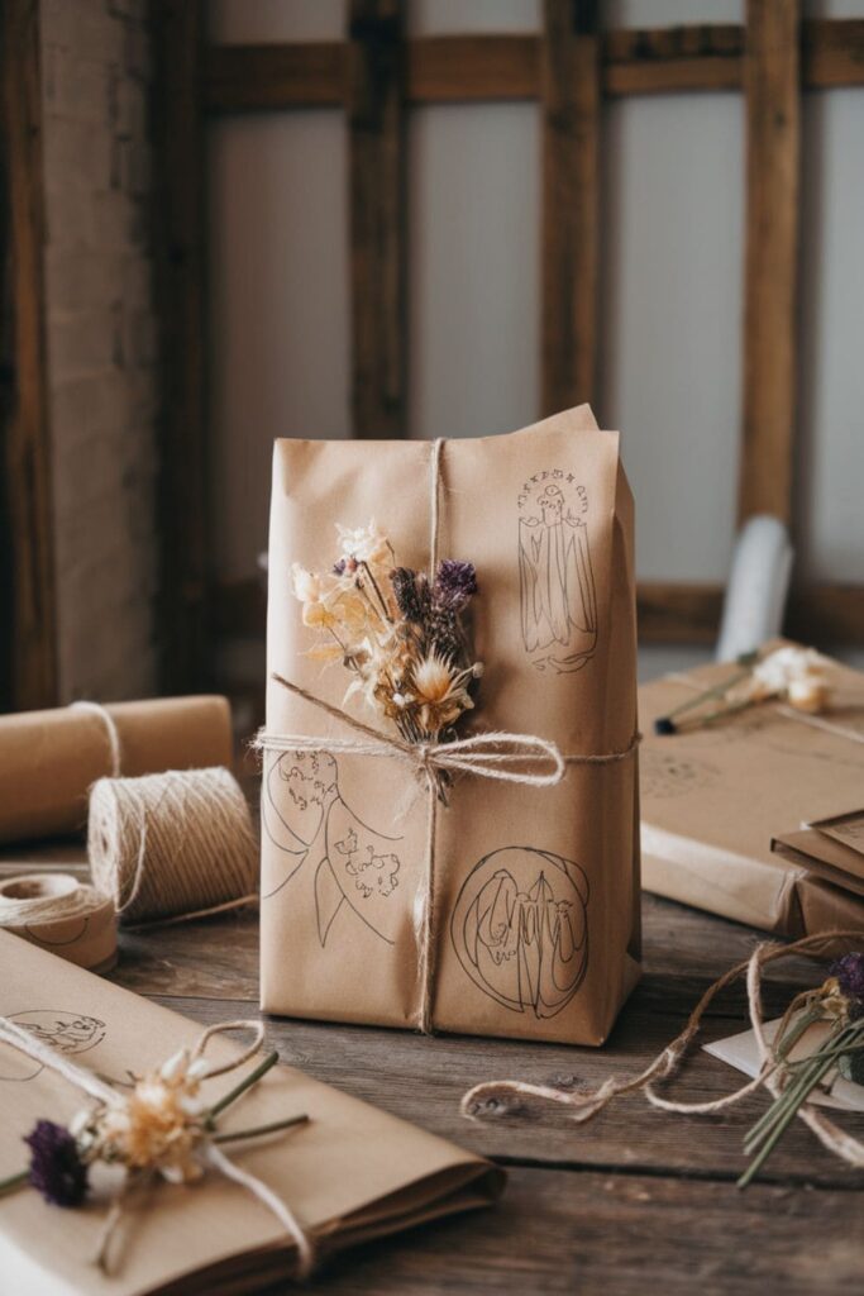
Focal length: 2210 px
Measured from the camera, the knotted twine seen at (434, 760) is 87.3 centimeters away.
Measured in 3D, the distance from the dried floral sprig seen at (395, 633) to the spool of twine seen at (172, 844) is 19.9 centimeters.
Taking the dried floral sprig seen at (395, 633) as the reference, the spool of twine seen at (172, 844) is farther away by 14.1 centimeters.
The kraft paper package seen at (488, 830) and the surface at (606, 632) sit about 9.2 centimeters from each other.
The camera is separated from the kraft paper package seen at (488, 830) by 88.0 centimeters.
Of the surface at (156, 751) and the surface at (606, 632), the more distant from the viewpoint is the surface at (156, 751).
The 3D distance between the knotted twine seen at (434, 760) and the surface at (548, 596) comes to 7.9 centimeters.
